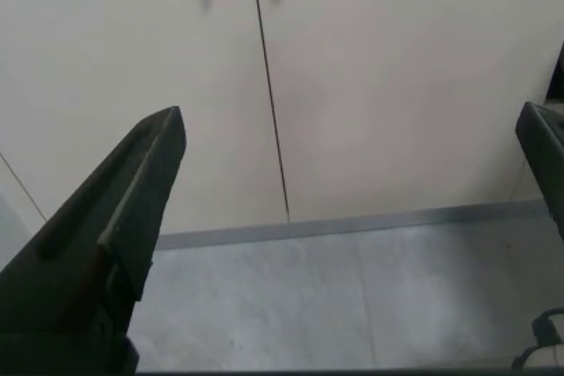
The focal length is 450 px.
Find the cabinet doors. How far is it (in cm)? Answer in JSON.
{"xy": [406, 26], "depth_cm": 57.7}
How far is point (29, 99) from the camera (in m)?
0.59
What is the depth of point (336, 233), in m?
0.93
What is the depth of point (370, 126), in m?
0.68
